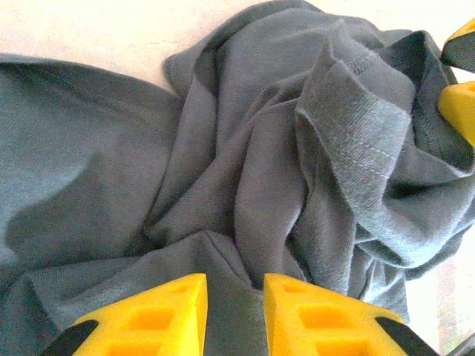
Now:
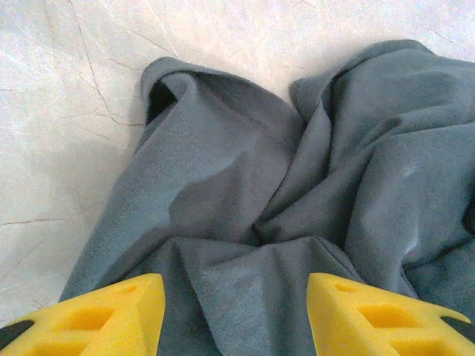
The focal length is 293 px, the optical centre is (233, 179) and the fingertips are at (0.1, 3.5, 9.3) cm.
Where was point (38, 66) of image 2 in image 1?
out of view
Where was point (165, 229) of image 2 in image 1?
[11, 267]
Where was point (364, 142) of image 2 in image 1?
[246, 117]
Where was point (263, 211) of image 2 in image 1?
[148, 213]
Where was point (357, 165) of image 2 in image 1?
[239, 144]
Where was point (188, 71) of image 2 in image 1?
out of view
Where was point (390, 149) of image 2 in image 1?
[267, 122]
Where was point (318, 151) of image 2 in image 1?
[200, 135]
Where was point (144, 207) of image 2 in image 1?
out of view
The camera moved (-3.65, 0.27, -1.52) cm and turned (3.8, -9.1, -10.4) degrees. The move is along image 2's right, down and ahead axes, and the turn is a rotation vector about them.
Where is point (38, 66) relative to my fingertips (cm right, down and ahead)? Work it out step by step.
Match in image 1: out of view, so can't triangulate
Depth ≈ 12.0 cm
Right of the camera = (x - centre x) * depth / focal length = (38 - 233) * 12.0 / 293 = -8.0 cm
Down from the camera = (y - centre y) * depth / focal length = (66 - 179) * 12.0 / 293 = -4.6 cm
Offset = (right, down, depth) - fingertips = (-8.0, -4.6, 12.0) - (0.1, 3.5, 9.3) = (-8.1, -8.1, 2.7) cm
Between the fingers? no
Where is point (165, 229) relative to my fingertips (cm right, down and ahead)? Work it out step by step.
Match in image 1: (11, 267)
Lens distortion: small
Corrected for the turn = (11, 267) rotated by (-3.8, 9.1, 10.4) degrees = (61, 244)
Disparity in x = 61 - 165 = -104 px
Pixels from centre = 61 - 233 = -172 px
Depth = (focal length * move right - pixels from centre * move ahead) / disparity = (293 * (-3.65) - (-172) * (-1.52)) / (-104) = (-1069.45 - 261.44) / (-104) = -1330.89 / (-104) = 12.8 cm
Right of the camera = (x - centre x) * depth / focal length = (165 - 233) * 12.8 / 293 = -3.0 cm
Down from the camera = (y - centre y) * depth / focal length = (229 - 179) * 12.8 / 293 = 2.2 cm
Offset = (right, down, depth) - fingertips = (-3.0, 2.2, 12.8) - (0.1, 3.5, 9.3) = (-3.1, -1.3, 3.5) cm
Between the fingers? no
